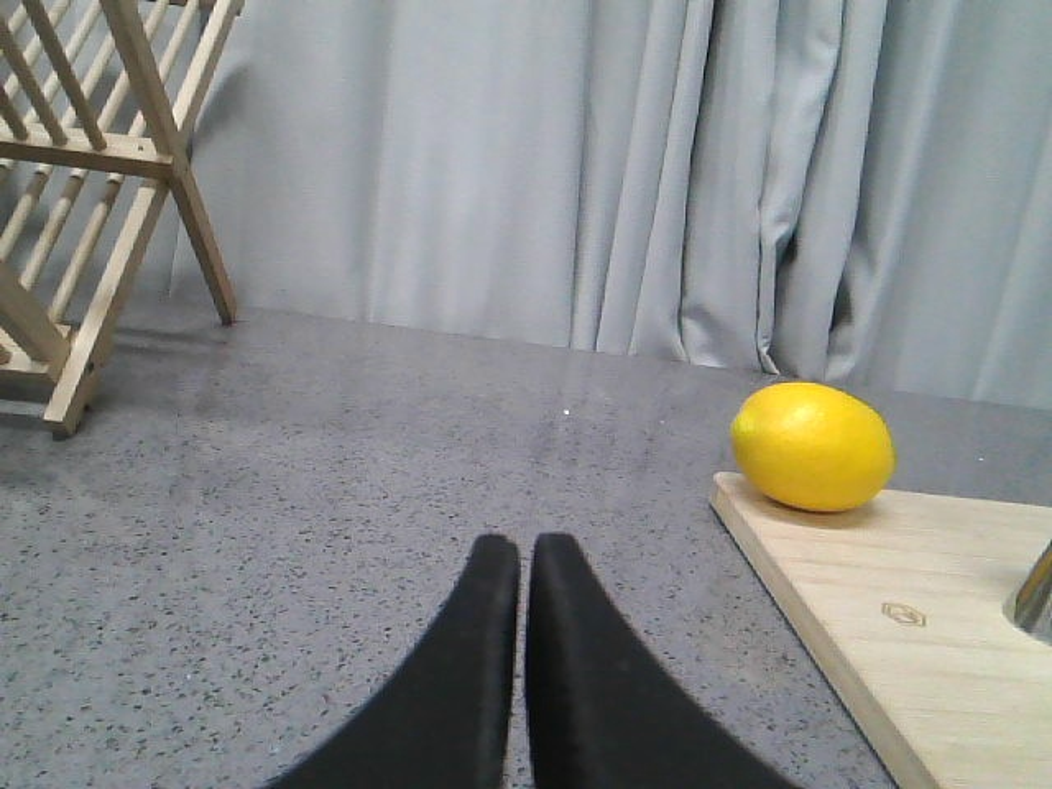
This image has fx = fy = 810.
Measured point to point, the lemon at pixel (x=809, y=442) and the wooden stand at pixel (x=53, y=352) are 38.8 cm apart.
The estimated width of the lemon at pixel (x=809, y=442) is 8.0 cm.
